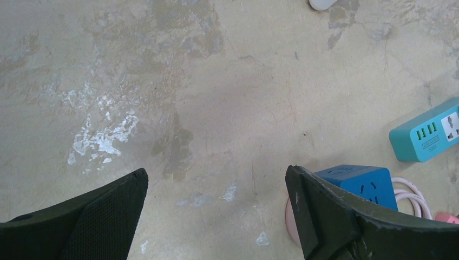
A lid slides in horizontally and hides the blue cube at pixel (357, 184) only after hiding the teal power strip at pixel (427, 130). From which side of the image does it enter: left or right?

Right.

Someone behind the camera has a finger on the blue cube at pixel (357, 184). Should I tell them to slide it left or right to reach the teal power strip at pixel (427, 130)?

Right.

